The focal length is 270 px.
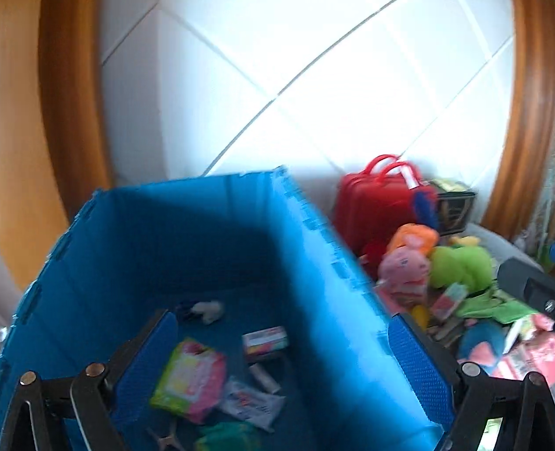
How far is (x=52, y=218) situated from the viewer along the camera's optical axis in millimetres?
459

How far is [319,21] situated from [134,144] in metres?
0.565

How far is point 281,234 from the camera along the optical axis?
19.63 inches

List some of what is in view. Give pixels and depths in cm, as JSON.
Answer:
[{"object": "white sachet", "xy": [253, 405], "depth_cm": 37.9}, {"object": "wipes pack", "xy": [189, 379], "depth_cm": 38.1}, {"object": "blue crate", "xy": [316, 291], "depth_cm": 34.4}, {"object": "metal clip", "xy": [170, 445], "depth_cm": 30.3}, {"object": "small box", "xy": [266, 339], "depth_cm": 43.6}]

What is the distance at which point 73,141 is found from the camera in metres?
0.440

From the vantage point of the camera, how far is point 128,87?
510 millimetres

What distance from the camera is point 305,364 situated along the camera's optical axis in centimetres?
39.3

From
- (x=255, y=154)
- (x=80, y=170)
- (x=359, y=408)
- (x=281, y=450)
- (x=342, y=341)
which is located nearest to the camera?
(x=359, y=408)

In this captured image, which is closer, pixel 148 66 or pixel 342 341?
pixel 342 341

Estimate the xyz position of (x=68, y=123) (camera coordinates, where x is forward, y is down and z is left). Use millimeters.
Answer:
(417, -225, 448)

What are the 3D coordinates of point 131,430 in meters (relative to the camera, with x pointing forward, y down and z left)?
(0.312, 0.349, 0.254)

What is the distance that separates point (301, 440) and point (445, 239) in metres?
0.821

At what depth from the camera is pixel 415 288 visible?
51.5 cm

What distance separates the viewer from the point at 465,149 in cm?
86.2

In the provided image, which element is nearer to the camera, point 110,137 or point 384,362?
point 384,362

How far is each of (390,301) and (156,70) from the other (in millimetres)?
736

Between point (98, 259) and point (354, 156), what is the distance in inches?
27.96

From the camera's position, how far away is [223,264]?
61.4cm
